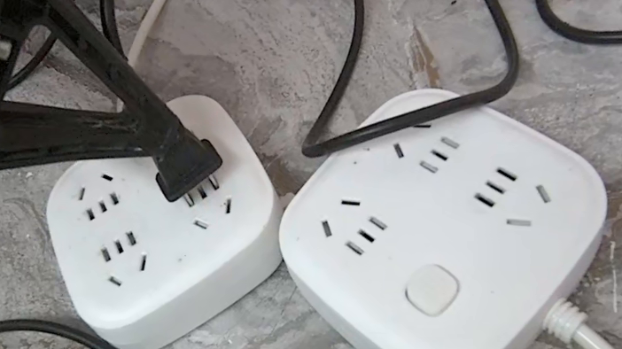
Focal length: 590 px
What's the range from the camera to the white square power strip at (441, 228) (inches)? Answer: I'd say 8.5 inches.
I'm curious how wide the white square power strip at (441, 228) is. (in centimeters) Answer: About 9.6 centimeters, judging by the image.
